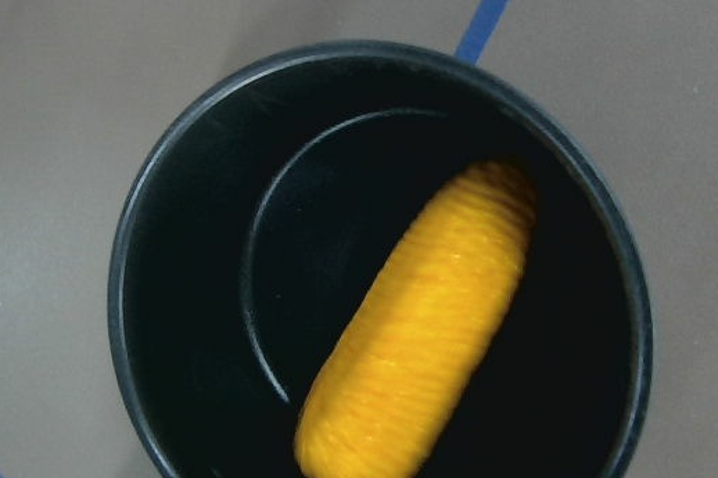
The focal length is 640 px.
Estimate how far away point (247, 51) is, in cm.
29.8
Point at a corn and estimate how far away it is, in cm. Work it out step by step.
Pixel: (391, 383)
Endpoints: (362, 304), (476, 367)
Size in pixels = √((476 − 362)² + (367 − 304)²) = 130 px
True size ≈ 4.5 cm
Distance from the camera = focal length × true size / size in pixels = 640 × 4.5 / 130 = 22.2 cm
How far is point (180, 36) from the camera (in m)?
0.31
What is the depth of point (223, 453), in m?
0.25
